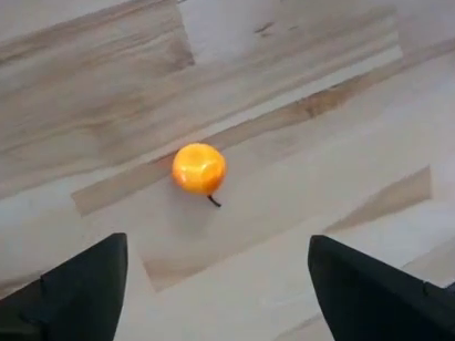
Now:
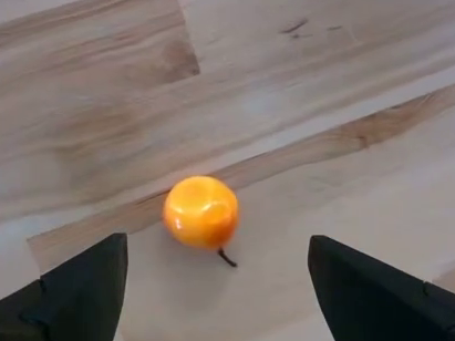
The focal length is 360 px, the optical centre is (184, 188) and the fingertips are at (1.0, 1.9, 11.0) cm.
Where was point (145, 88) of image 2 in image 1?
[155, 77]
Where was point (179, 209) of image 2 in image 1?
[184, 168]
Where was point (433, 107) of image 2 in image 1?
[361, 86]
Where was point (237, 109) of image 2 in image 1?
[223, 90]
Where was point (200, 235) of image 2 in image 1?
[200, 186]
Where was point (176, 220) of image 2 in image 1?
[182, 176]
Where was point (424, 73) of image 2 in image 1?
[355, 60]
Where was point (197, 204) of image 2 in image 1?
[197, 164]
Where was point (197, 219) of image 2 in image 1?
[198, 175]
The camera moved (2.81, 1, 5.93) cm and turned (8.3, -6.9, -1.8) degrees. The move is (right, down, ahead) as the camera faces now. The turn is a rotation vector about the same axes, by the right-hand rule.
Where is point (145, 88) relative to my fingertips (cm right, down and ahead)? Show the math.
In image 1: (155, 77)
Lens distortion: small
Without the rotation = (155, 77) rotated by (-8.3, 6.9, 1.8) degrees = (201, 132)
Parallax in x = 201 - 145 = 56 px
Pixels from centre = 201 - 184 = 17 px
Depth = (focal length × move right - pixels from centre × move ahead) / parallax = (360 × 2.81 - 17 × 5.93) / 56 = (1011.6 - 100.81) / 56 = 910.79 / 56 = 16.3 cm
Right of the camera = (x - centre x) × depth / focal length = (145 - 184) × 16.3 / 360 = -1.8 cm
Down from the camera = (y - centre y) × depth / focal length = (88 - 188) × 16.3 / 360 = -4.5 cm
From the fingertips = (right, down, depth) - fingertips = (-1.8, -4.5, 16.3) - (1.0, 1.9, 11.0) = (-2.8, -6.4, 5.3) cm
Between the fingers? no
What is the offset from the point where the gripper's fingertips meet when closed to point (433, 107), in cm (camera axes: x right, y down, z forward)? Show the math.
In image 1: (361, 86)
Lens distortion: small
Without the rotation = (361, 86) rotated by (-8.3, 6.9, 1.8) degrees = (415, 142)
Parallax in y = 142 - 107 = 35 px
Pixels from centre = 142 - 188 = -46 px
Depth = (focal length × move down - pixels from centre × move ahead) / parallax = (360 × 1 - (-46) × 5.93) / 35 = (360 - (-272.78)) / 35 = 632.78 / 35 = 18.1 cm
Right of the camera ≈ 12.7 cm
Down from the camera ≈ -4.1 cm
From the fingertips = (right, down, depth) - fingertips = (12.7, -4.1, 18.1) - (1.0, 1.9, 11.0) = (11.7, -6.0, 7.1) cm
Between the fingers? no
